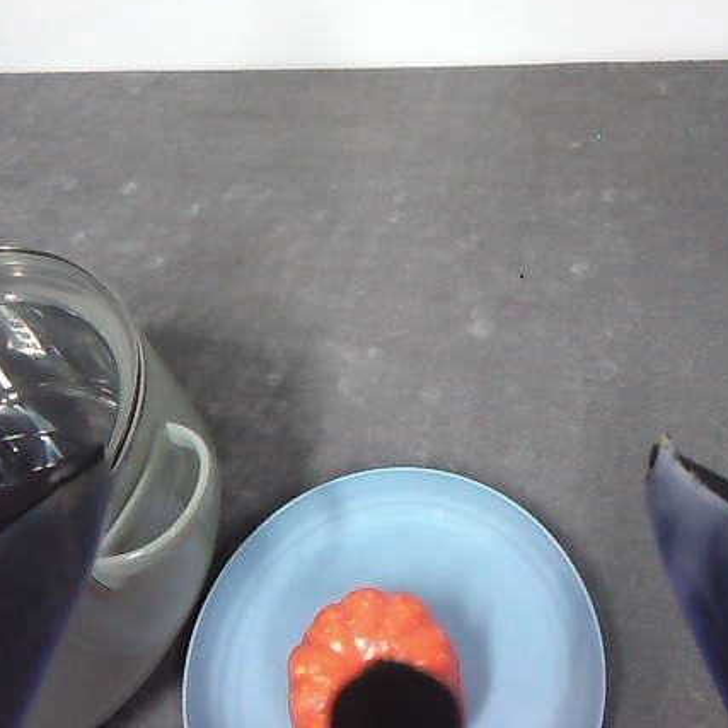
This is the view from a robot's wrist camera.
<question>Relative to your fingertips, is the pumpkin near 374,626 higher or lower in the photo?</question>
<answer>Lower.</answer>
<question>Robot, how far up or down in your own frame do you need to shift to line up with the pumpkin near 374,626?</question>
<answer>Down 18.2 cm.</answer>
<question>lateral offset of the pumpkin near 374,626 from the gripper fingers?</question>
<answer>Left 0.3 cm.</answer>
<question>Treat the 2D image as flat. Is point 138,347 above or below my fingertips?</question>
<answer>Above.</answer>
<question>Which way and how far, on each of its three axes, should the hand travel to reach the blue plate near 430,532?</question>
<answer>Right 2.8 cm, then down 19.3 cm, then forward 23.8 cm.</answer>
